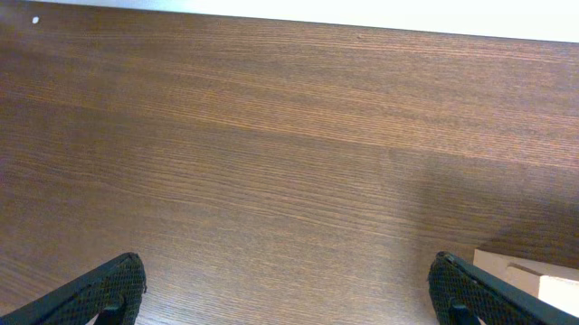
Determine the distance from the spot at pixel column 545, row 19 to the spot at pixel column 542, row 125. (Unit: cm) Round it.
Roughly 12 cm.

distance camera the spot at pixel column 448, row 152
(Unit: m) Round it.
Roughly 0.34 m.

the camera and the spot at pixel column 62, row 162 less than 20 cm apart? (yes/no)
No.

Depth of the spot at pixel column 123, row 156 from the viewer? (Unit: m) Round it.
Roughly 0.39 m.

